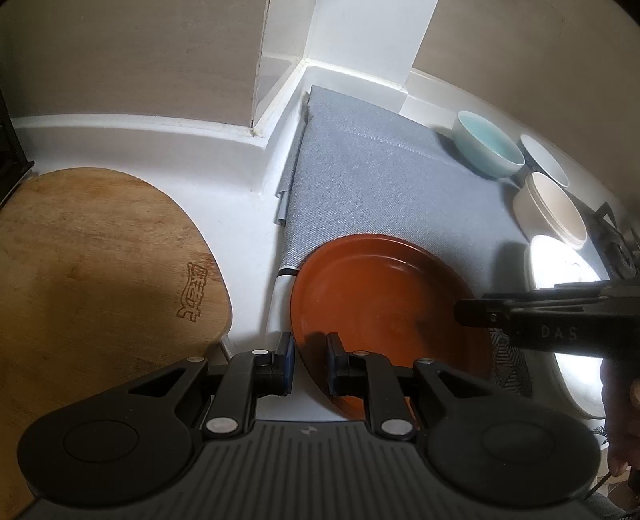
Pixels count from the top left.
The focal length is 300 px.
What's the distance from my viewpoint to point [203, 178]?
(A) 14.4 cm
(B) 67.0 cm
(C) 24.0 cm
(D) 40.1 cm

(C) 24.0 cm

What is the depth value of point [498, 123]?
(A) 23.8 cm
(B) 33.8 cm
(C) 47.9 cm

(C) 47.9 cm

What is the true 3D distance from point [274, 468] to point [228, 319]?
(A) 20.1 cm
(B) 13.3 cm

(B) 13.3 cm

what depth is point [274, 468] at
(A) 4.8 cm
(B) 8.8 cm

(A) 4.8 cm

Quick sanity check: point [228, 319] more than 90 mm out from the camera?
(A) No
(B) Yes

(B) Yes

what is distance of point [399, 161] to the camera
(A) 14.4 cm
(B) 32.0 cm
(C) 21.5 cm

(B) 32.0 cm

